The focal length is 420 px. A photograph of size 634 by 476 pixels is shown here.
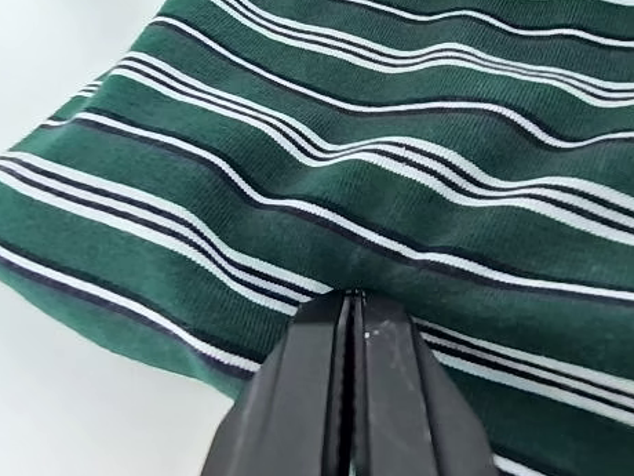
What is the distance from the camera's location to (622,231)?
7.9 cm

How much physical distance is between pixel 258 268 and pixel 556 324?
0.206 feet

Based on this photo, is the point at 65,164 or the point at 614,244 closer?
the point at 614,244

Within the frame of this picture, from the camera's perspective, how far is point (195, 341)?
0.297 feet

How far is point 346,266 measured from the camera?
9.2 cm

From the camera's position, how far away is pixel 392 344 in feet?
0.208

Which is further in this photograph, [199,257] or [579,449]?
[199,257]

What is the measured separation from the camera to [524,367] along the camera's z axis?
7.5cm

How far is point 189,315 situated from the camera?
92mm

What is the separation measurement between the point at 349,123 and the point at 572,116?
5.5 cm

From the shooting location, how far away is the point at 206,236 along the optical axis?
0.319 ft

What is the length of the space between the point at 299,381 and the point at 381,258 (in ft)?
0.126

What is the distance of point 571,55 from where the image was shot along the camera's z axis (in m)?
0.106

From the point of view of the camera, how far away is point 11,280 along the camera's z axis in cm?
10.6

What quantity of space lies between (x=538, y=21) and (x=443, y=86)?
3.3 cm

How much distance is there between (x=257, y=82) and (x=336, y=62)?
23mm

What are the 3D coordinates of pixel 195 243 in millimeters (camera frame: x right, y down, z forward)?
(-27, 2, 97)

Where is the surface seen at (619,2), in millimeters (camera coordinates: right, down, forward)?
(80, -62, 108)

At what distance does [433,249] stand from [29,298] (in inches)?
3.73

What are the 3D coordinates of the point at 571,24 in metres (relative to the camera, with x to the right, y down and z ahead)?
(0.067, -0.056, 0.110)
